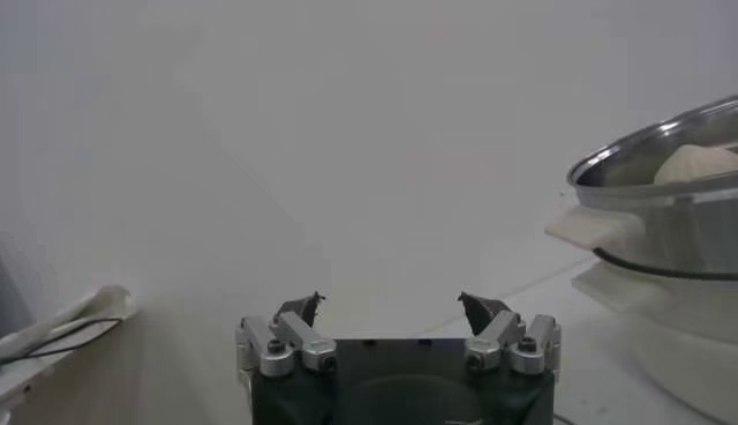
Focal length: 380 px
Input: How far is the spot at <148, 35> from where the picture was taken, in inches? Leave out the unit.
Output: 23
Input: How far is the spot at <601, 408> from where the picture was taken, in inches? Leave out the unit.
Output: 15
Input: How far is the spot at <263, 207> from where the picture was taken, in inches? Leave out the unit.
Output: 25
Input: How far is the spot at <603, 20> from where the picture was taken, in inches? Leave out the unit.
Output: 24
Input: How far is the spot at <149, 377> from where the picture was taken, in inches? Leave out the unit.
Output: 27
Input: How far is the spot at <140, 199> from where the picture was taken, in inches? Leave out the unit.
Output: 24
